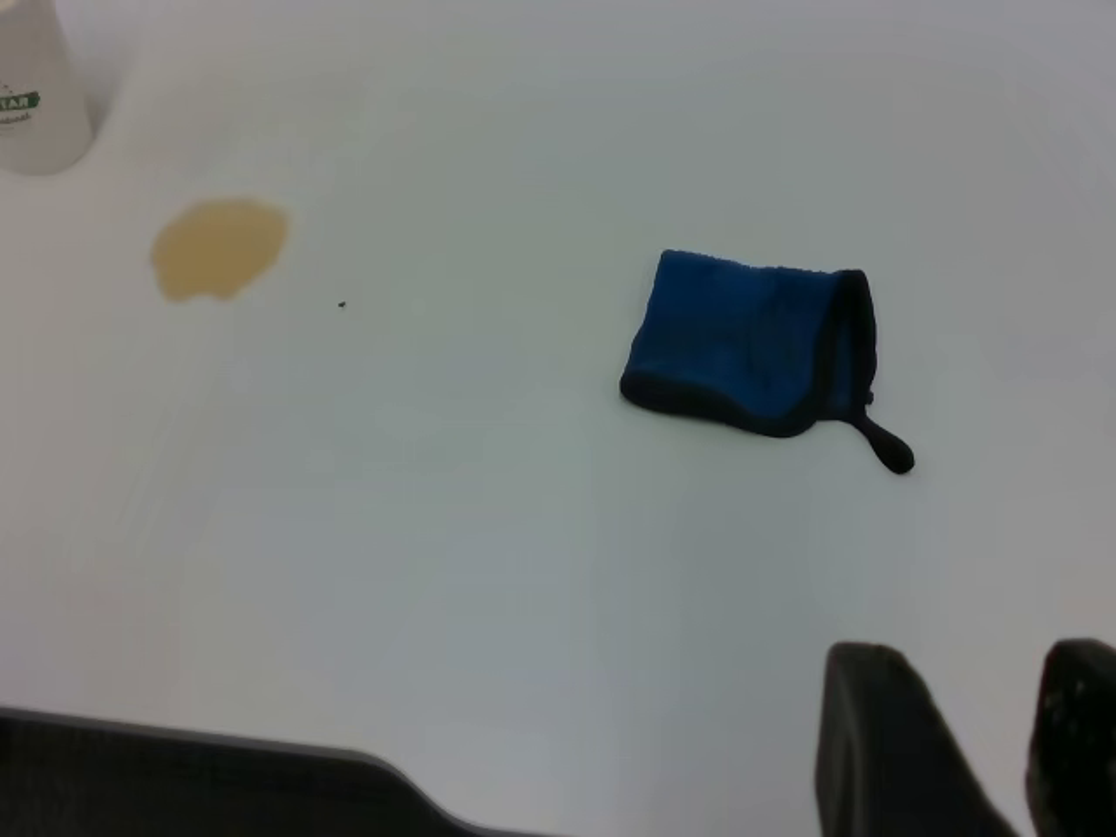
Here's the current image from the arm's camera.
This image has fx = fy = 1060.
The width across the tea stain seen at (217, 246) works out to 2.9 inches.
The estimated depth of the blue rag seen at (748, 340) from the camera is 22.7 inches.
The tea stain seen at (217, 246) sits 24.5 inches from the camera.
